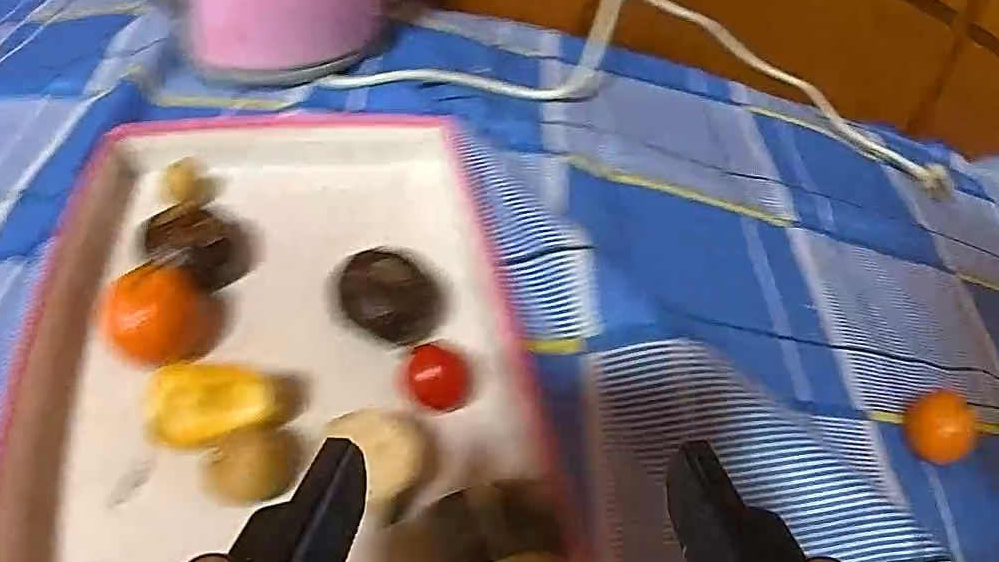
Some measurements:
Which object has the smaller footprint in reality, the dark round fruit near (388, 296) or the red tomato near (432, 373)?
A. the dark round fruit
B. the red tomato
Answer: B.
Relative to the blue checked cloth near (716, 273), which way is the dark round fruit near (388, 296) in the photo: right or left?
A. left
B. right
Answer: A.
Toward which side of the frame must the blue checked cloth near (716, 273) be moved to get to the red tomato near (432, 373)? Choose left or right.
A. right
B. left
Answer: B.
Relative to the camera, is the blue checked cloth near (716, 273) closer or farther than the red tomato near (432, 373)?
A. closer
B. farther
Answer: B.
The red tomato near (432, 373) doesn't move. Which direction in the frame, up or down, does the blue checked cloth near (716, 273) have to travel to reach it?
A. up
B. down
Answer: B.
